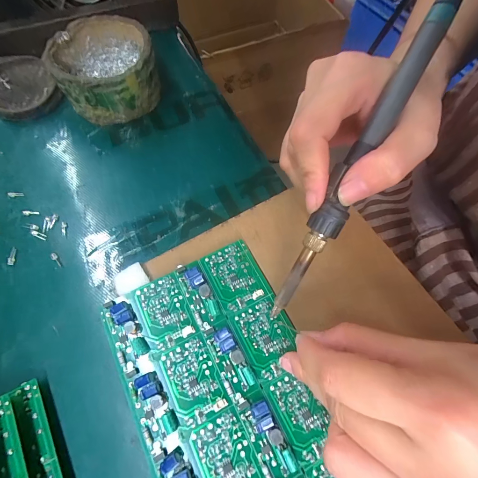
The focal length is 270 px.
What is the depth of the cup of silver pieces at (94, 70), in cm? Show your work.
Edges: (46, 68), (157, 69)
Actual size ≈ 10.3 cm
Apparent size = sqrt((157 - 46)^2 + (69 - 68)^2) = 111 px
Depth = focal length * actual size / apparent size = 270 * 10.3 / 111 = 25.1 cm
